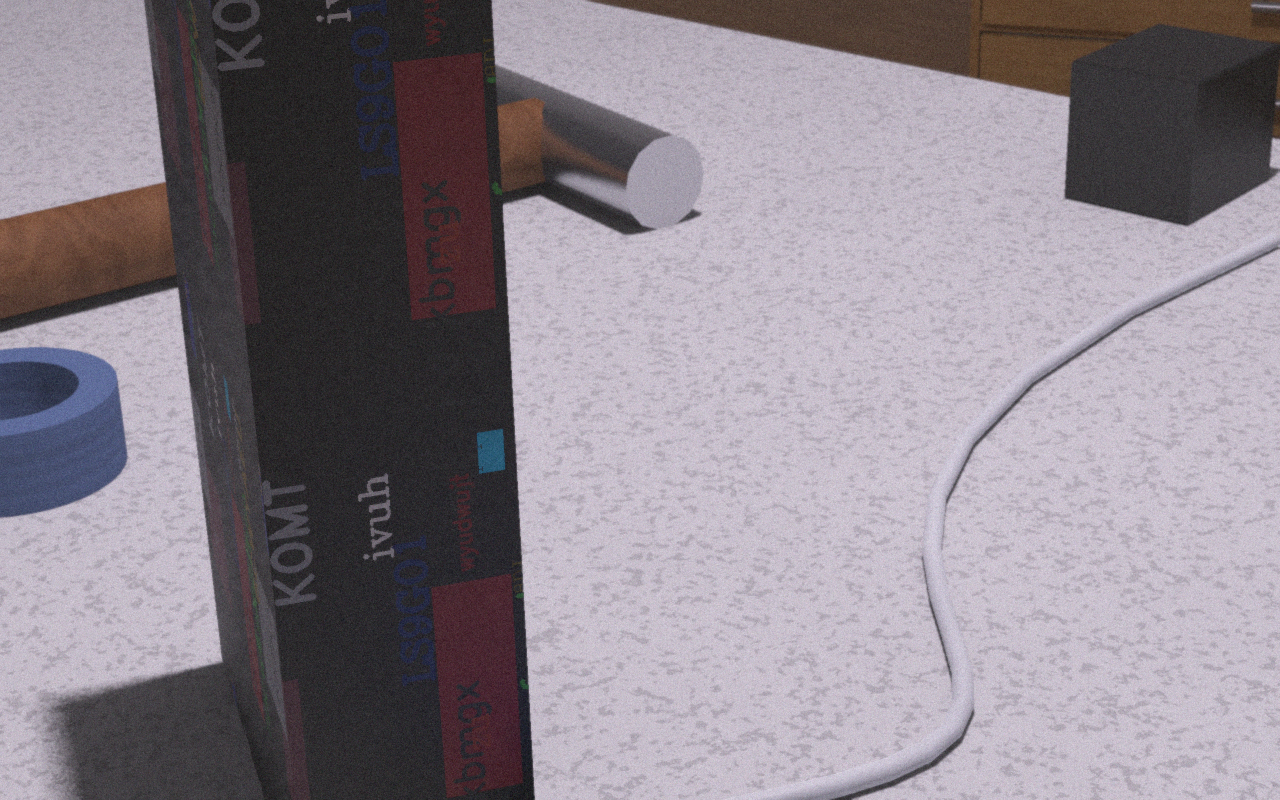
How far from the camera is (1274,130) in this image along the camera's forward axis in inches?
86.22

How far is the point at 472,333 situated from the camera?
12.40 inches

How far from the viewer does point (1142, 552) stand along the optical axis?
45.8 cm

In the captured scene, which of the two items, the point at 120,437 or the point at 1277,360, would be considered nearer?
the point at 120,437

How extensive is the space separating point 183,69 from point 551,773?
0.452ft

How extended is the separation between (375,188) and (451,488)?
0.153 ft

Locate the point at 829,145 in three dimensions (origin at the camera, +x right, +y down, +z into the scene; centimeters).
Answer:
(5.8, -7.9, 70.2)

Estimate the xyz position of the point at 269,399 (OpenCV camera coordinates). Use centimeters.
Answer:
(-5.0, 0.0, 30.9)

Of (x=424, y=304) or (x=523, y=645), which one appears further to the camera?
(x=523, y=645)

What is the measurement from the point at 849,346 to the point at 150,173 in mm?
249

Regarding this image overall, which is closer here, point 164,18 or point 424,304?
point 424,304

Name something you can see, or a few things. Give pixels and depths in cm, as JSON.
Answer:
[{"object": "block", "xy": [1171, 122], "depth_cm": 62.0}]

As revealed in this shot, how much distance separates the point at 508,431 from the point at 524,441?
0.627ft

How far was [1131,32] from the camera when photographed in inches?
86.53

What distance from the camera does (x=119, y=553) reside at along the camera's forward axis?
469 mm

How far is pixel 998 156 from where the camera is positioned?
2.257ft

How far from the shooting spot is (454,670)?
1.100ft

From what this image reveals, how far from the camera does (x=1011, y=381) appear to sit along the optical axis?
0.53 meters
